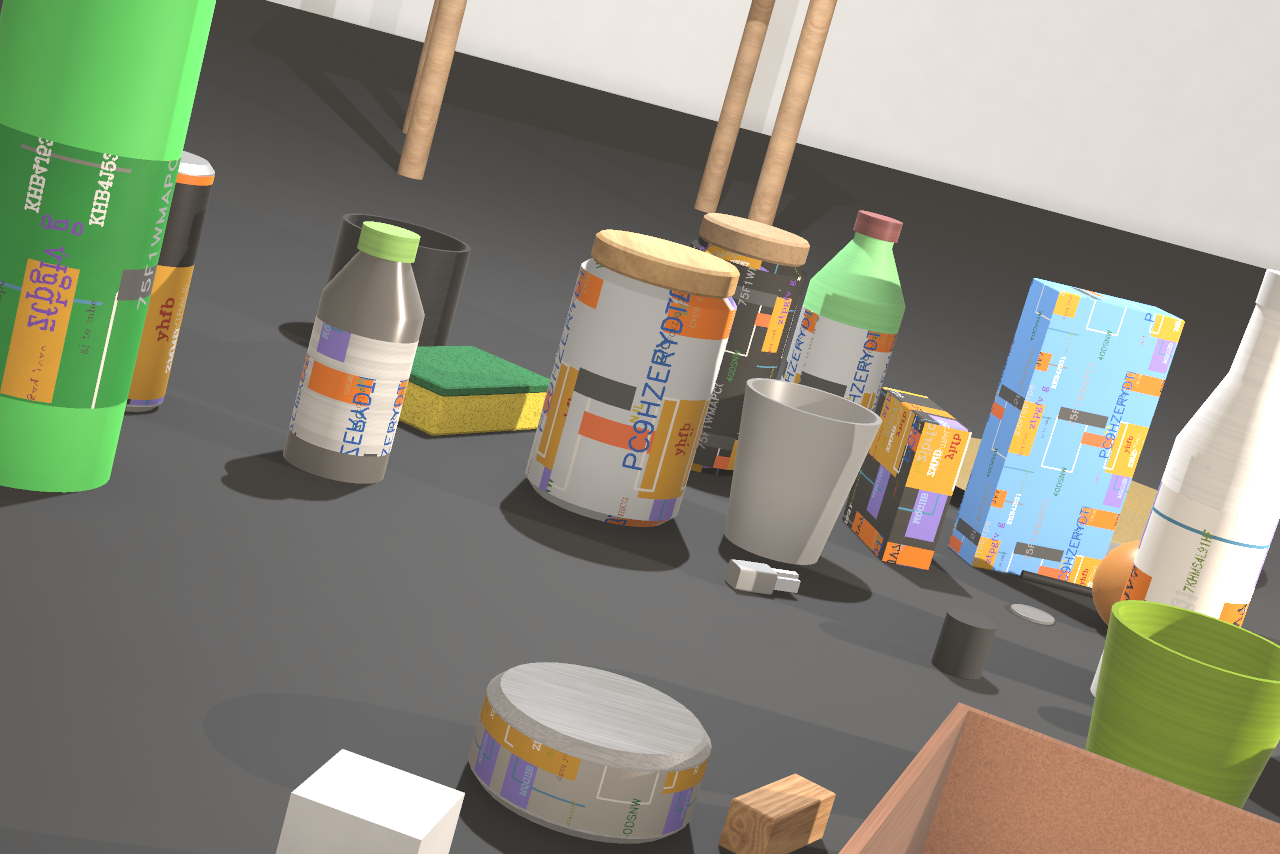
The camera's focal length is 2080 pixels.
Check: the bottle at pixel 359,361 nearer than 48 centimeters to camera? Return a boolean.
false
The point at 285,79 — depth?
280.2 centimeters
I'm trying to figure out how much farther back the coin at pixel 1032,614 is than the cup at pixel 1187,699. Any idea?
35.2 centimeters
please estimate depth for the box at pixel 907,479
119.6 centimeters
How far away does the point at 1063,451 sit from the point where this was shot?
124.7 centimeters
Please verify whether the lens is less than 140 centimeters from the point at 304,513. Return a boolean.
true
What depth would a depth sensor at the camera report for the point at 1025,416?
123.3 centimeters
